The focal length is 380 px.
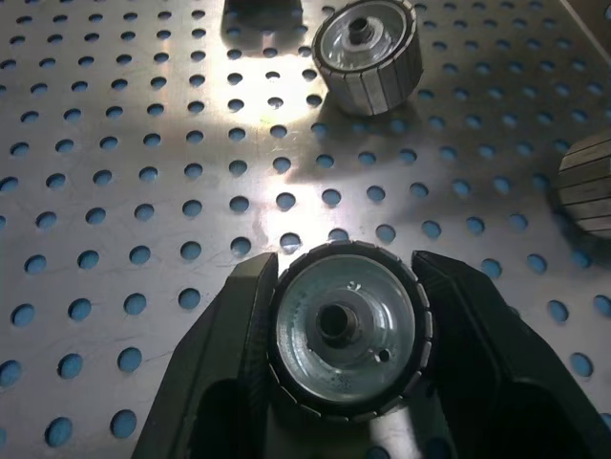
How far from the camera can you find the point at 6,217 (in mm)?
121

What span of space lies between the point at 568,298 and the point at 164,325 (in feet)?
0.387

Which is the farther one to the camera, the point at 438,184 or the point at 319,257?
the point at 438,184

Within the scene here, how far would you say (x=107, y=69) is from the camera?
15.5cm

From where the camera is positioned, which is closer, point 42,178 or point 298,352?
point 298,352

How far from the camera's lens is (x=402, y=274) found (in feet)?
0.292

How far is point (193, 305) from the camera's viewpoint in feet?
0.356

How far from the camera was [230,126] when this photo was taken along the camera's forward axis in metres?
0.141

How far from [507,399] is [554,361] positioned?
0.011 meters

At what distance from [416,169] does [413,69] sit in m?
0.036

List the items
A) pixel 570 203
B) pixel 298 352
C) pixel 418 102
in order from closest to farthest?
pixel 298 352 < pixel 570 203 < pixel 418 102

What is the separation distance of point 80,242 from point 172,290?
0.115 ft

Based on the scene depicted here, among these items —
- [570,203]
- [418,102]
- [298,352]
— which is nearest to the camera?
[298,352]

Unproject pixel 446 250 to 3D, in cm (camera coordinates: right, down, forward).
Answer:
(4.4, 0.6, 11.7)

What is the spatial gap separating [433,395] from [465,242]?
49 millimetres

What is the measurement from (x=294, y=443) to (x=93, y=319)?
65 millimetres

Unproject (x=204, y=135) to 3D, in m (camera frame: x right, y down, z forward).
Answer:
(-0.037, -0.036, 0.139)

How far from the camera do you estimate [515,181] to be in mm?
131

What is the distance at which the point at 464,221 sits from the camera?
12.3 cm

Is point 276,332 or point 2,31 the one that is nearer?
point 276,332

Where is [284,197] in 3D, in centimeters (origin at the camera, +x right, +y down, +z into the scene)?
(-0.7, -1.2, 12.7)

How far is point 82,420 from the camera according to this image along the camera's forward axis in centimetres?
9.4

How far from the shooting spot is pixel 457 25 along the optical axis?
0.566 feet
